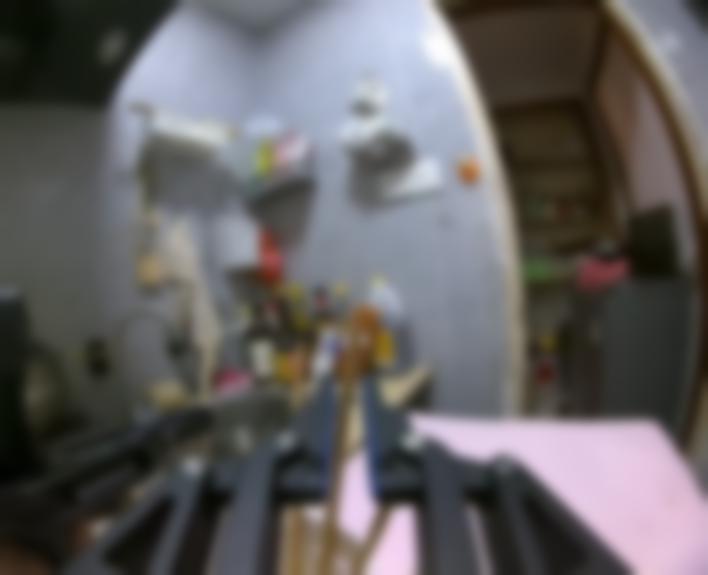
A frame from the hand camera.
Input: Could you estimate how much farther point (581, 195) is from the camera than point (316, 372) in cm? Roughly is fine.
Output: approximately 77 cm
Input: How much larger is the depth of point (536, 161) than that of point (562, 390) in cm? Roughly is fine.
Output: approximately 29 cm
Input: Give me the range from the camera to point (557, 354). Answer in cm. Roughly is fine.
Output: approximately 142 cm
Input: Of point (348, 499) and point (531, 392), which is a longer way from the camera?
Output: point (531, 392)
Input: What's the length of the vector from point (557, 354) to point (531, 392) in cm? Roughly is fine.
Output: approximately 27 cm
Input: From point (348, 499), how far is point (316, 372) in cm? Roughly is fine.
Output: approximately 44 cm
